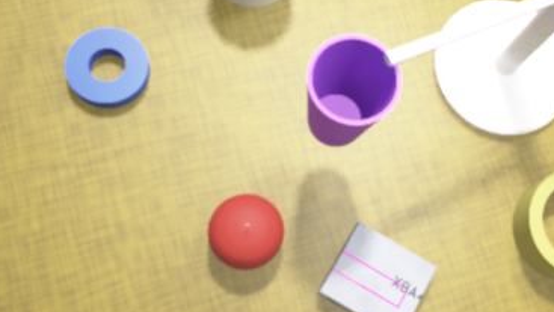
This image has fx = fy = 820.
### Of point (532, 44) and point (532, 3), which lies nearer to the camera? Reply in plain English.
Point (532, 3) is closest.

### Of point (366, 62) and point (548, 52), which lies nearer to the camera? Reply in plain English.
Point (366, 62) is closest.

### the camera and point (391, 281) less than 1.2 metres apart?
yes

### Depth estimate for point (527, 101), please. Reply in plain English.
The camera is 0.775 metres from point (527, 101).

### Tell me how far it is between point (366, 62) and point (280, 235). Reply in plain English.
About 0.178 metres.

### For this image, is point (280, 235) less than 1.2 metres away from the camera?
yes

